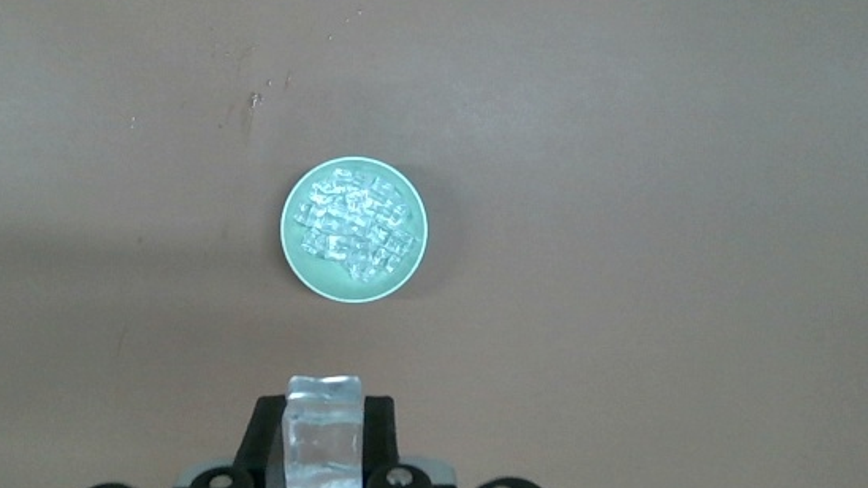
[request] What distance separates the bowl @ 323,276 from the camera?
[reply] 59.2 centimetres
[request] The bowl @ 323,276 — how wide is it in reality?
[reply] 13.7 centimetres
